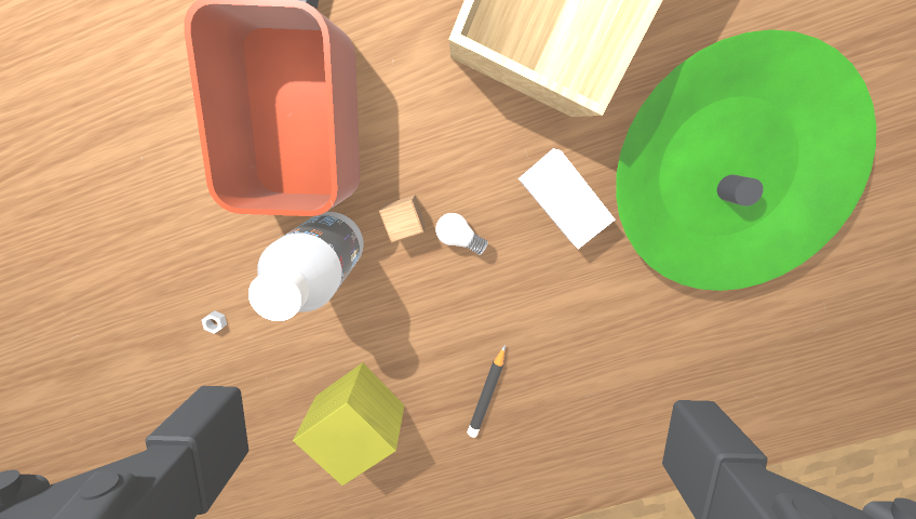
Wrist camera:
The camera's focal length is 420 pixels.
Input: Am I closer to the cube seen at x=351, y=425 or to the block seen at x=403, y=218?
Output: block
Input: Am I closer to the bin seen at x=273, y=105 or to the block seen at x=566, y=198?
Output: block
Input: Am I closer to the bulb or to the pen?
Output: bulb
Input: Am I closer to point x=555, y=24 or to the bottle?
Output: bottle
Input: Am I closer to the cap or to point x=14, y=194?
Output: cap
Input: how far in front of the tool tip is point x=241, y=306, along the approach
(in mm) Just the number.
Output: 261
